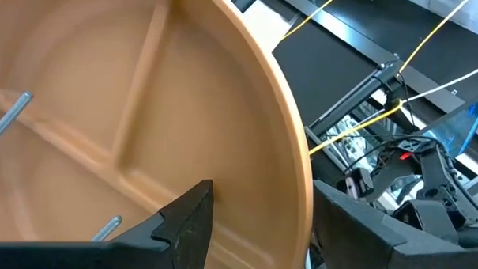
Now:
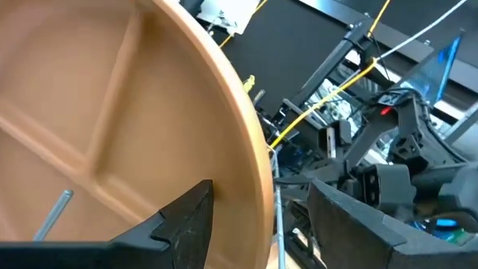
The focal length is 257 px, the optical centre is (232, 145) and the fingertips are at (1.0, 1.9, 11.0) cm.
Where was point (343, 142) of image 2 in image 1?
[366, 188]
